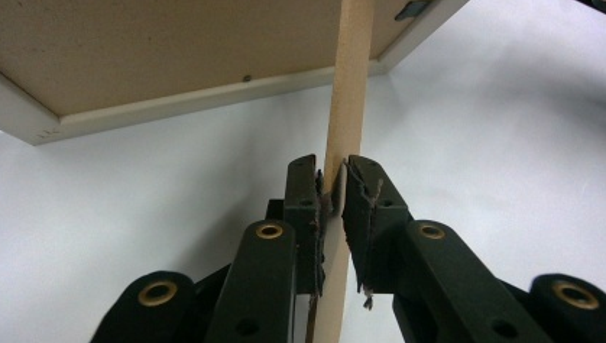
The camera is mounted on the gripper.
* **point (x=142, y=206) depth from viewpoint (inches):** 6.8
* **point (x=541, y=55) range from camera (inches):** 12.2
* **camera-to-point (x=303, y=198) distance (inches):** 3.3
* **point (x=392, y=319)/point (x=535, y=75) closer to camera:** point (x=392, y=319)
